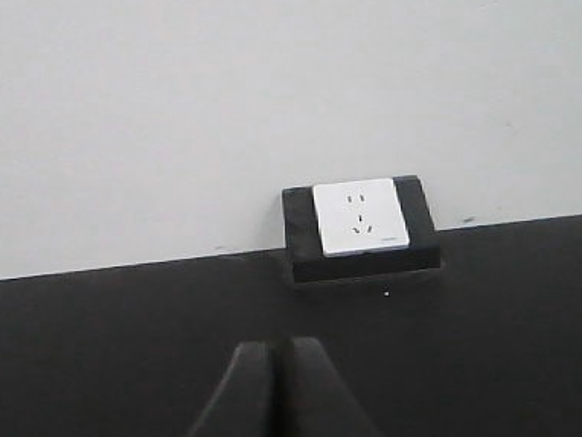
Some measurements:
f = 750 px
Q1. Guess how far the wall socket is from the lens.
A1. Approximately 76.6cm.

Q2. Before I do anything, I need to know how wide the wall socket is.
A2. It measures about 8.8cm.

